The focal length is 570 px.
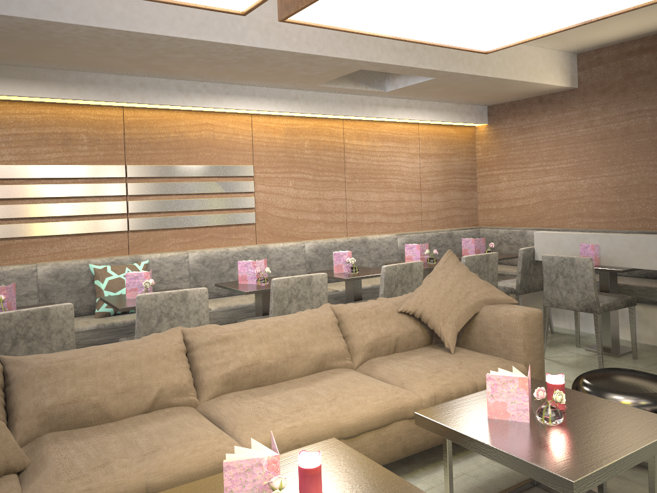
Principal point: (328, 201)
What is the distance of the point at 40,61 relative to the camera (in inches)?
145

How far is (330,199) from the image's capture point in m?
5.35

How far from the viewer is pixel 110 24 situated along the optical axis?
3.05 metres

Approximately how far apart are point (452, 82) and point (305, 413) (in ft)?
11.3

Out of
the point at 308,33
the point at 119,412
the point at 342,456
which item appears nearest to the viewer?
the point at 342,456

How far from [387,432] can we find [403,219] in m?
3.66

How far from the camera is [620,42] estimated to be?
4.98 meters

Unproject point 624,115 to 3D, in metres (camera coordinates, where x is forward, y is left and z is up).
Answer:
(5.00, -2.61, 0.76)

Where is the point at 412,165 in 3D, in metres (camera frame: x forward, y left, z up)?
(5.91, -0.87, 0.37)

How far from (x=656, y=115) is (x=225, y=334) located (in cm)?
414

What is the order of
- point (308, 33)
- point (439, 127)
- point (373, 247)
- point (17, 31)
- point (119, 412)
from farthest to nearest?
point (439, 127) > point (373, 247) > point (308, 33) > point (17, 31) > point (119, 412)

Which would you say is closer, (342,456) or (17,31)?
(342,456)

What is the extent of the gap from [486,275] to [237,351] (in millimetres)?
2436

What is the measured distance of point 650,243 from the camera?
12.7 ft

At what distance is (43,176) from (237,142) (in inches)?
60.0

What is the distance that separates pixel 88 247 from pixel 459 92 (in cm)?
350

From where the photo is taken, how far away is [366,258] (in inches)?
210

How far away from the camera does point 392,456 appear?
232 centimetres

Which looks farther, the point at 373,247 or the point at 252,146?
the point at 373,247

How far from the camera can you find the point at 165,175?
14.7 ft

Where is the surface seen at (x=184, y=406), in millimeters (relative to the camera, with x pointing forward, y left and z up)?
(2328, 591, -840)

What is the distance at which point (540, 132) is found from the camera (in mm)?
5721

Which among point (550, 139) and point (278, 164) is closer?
point (278, 164)
